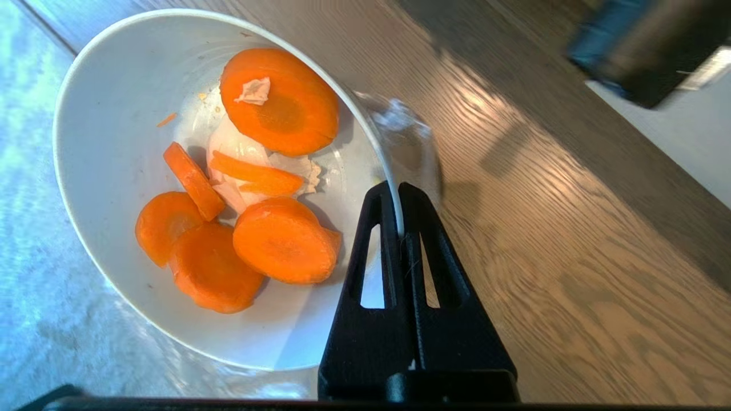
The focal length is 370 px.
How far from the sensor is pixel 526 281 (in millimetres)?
526

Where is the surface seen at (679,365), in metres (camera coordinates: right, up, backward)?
(0.417, -0.210, -0.486)

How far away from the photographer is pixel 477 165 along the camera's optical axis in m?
0.523

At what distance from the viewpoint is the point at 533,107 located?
49.1 centimetres

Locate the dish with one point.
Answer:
[109,114]

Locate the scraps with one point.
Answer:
(282, 240)

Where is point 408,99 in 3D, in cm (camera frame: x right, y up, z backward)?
(6.1, 15.8, -53.5)

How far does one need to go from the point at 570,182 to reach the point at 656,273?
0.160 m

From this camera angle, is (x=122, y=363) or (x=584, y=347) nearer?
(x=584, y=347)

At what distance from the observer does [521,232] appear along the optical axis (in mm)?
518

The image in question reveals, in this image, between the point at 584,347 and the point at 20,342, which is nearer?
the point at 584,347

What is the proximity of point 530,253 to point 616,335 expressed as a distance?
0.520ft

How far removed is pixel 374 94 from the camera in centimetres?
54.5

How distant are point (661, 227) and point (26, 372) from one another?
1288 mm

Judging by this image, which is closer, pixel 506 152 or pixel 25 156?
pixel 506 152

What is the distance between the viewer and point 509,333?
538 millimetres

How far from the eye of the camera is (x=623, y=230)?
482 mm

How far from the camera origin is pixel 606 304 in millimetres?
500

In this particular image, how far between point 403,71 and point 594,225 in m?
0.337
